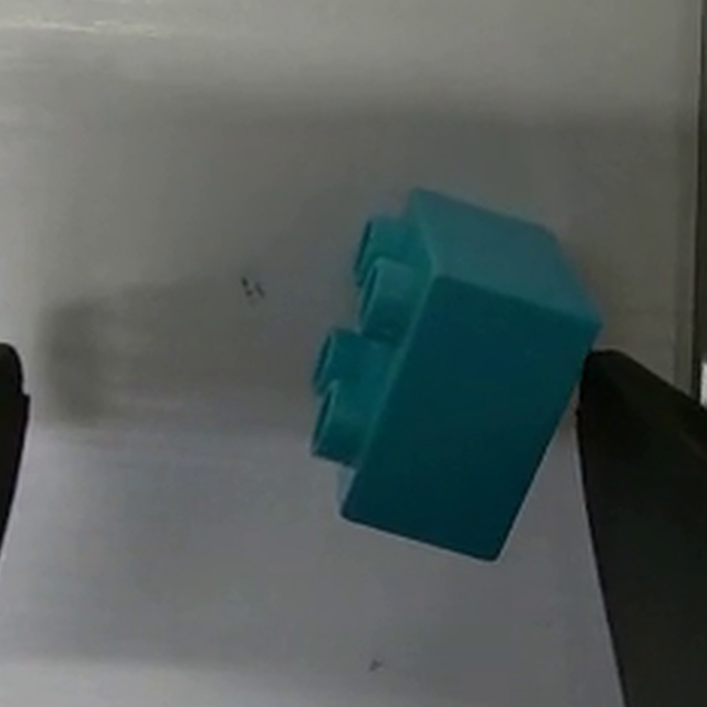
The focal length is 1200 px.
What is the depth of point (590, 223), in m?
0.15
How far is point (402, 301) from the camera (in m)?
0.13
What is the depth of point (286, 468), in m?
0.17
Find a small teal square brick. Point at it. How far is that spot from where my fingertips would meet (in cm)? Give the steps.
Where the fingertips would meet: at (295, 378), depth: about 14.9 cm
Small teal square brick: at (447, 386), depth: about 13.0 cm
Forward = object depth - fingertip depth = 13.0 - 14.9 = -1.9 cm
Right of the fingertips: about 1.7 cm
Down from the fingertips: about -0.2 cm
Distance = sqrt(forward^2 + right^2 + down^2) = sqrt((-1.9)^2 + 1.7^2 + (-0.2)^2) = 2.6 cm
